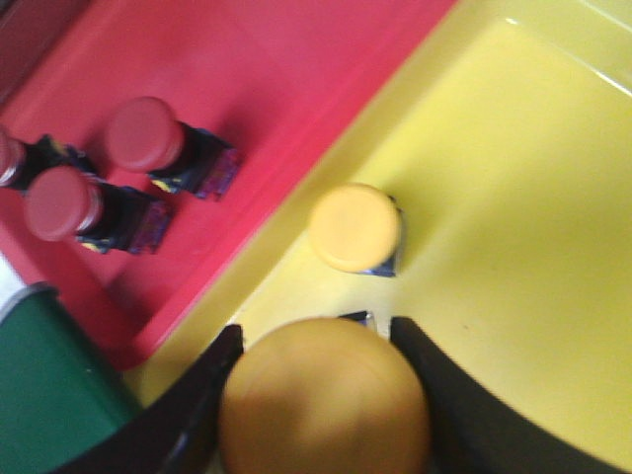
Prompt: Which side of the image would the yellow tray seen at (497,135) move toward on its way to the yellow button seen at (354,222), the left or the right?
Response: left

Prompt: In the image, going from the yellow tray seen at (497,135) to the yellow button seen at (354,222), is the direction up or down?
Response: down

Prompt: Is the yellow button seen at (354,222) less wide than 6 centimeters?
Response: yep

